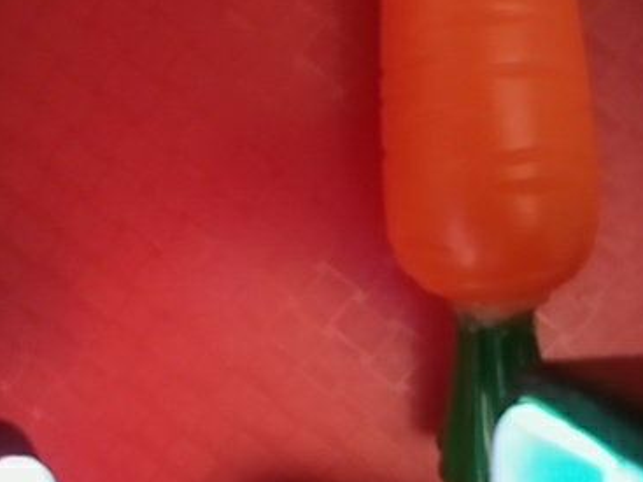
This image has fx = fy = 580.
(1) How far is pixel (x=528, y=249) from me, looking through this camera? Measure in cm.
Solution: 8 centimeters
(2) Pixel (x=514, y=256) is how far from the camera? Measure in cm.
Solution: 8 centimeters
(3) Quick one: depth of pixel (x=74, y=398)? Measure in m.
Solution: 0.11 meters
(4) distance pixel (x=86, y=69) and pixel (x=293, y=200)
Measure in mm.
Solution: 43 millimeters
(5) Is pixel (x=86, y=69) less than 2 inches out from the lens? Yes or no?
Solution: No
